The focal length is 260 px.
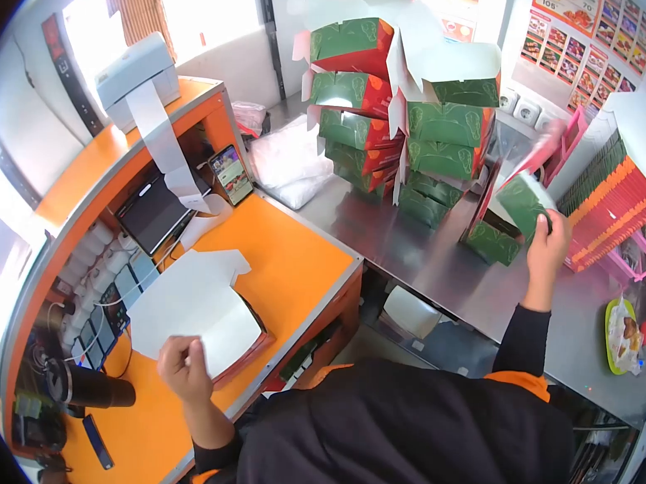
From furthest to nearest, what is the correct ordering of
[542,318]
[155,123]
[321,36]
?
1. [542,318]
2. [155,123]
3. [321,36]

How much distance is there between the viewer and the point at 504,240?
1.366ft

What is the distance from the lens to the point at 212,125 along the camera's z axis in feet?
1.63

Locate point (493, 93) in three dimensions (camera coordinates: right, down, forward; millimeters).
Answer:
(266, -241, 291)

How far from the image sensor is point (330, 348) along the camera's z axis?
44.99 inches

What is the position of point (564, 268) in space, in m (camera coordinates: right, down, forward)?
(0.716, 0.080, 0.507)

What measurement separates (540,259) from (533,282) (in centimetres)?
4.0

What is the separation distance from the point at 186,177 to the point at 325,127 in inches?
12.11

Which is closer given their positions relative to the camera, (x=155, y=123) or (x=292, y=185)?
(x=155, y=123)

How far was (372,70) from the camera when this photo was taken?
0.32 meters

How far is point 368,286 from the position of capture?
1.25m

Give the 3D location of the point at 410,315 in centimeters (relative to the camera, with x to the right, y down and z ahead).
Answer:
(28.2, 23.9, 77.6)

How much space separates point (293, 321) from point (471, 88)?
537 mm

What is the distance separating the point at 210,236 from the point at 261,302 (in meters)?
0.24

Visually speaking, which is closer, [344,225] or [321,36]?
[321,36]

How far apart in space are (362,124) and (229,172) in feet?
1.15

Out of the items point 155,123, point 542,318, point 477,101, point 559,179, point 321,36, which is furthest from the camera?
point 542,318

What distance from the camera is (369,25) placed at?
0.25 m

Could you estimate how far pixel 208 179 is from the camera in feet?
2.10

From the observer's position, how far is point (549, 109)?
50.9cm

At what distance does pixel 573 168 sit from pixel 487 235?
0.34m

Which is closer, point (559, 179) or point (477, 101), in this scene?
point (477, 101)

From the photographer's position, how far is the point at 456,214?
0.59 meters
